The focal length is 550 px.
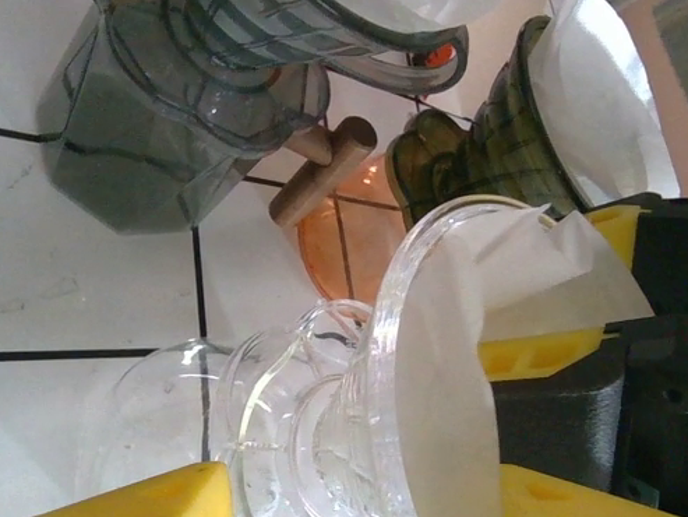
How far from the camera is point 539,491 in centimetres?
7.8

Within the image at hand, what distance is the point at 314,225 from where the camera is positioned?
0.334 metres

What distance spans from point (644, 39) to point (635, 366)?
0.848 m

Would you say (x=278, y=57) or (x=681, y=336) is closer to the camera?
(x=681, y=336)

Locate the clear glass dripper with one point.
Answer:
(307, 453)

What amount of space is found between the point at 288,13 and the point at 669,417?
0.421 ft

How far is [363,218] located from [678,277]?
0.724 feet

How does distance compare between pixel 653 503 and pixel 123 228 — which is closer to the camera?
pixel 653 503

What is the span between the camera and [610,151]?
0.257 meters

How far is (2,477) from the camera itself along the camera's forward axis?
20.4 centimetres

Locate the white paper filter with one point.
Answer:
[455,369]

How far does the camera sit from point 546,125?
19.9 cm

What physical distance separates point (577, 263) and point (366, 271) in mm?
224

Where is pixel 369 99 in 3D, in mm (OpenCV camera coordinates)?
(19, -117, 416)

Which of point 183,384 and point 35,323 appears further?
point 183,384

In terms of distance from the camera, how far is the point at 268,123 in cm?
21.3

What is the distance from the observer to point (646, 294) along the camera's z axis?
17.6 cm

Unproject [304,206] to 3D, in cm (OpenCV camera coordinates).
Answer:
(-2.0, -2.7, 28.9)

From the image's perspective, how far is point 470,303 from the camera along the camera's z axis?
0.373ft
